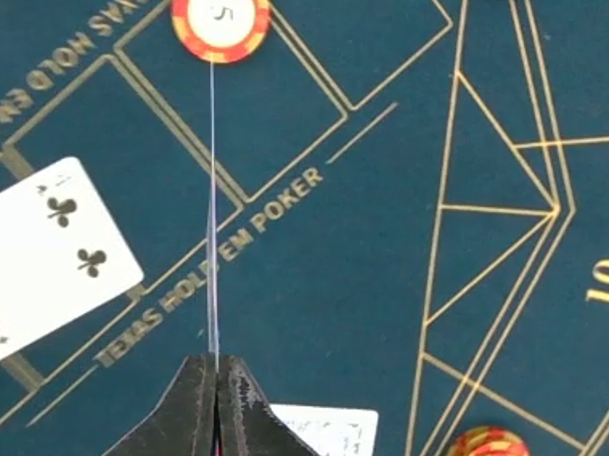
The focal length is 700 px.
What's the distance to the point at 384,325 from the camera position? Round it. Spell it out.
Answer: Thirty-four centimetres.
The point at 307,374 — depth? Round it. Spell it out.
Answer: Thirty-three centimetres.
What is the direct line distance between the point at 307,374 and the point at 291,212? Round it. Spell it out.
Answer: Eight centimetres.
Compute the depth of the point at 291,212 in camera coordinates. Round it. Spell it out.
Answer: Thirty-two centimetres.
